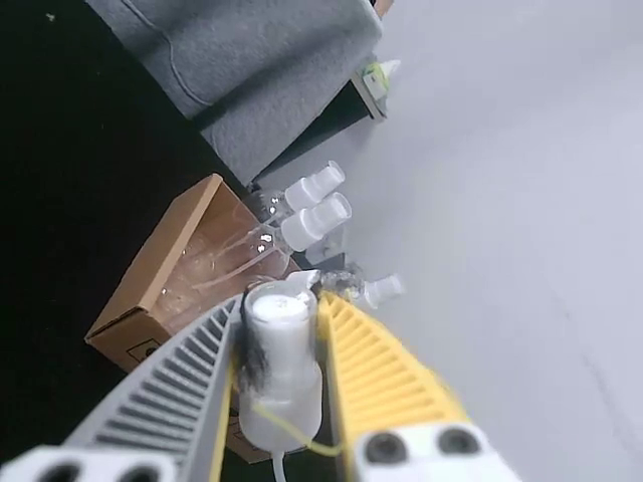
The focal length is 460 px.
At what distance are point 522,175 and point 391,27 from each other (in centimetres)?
90.5

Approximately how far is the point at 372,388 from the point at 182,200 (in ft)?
1.004

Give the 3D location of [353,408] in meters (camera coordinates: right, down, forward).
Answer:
(0.008, 0.034, 0.091)

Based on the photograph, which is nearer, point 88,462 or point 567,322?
point 88,462

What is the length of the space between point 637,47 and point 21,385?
127.3 cm

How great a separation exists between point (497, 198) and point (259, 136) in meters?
0.658

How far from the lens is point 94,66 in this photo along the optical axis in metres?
0.392

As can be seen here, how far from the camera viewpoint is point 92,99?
372 mm

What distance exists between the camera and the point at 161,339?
256 mm

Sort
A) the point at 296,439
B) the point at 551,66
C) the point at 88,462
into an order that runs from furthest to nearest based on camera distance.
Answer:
the point at 551,66 > the point at 296,439 > the point at 88,462

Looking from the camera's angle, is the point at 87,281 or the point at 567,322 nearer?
the point at 87,281

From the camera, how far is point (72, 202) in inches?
12.17

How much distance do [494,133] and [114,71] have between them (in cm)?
100.1

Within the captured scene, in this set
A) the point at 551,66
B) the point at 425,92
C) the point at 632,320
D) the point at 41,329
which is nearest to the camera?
the point at 41,329

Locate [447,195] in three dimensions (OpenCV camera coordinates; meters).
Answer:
(0.351, -0.103, 1.169)

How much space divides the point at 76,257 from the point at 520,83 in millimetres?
1208

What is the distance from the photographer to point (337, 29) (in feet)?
1.922

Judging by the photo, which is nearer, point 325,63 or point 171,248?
point 171,248

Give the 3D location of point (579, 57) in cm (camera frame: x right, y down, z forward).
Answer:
(65.2, -43.1, 111.0)

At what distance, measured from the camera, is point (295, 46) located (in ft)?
1.958

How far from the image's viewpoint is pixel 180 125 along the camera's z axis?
46.1 cm

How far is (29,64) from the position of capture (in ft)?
1.091

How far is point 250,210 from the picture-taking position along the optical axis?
34.1cm
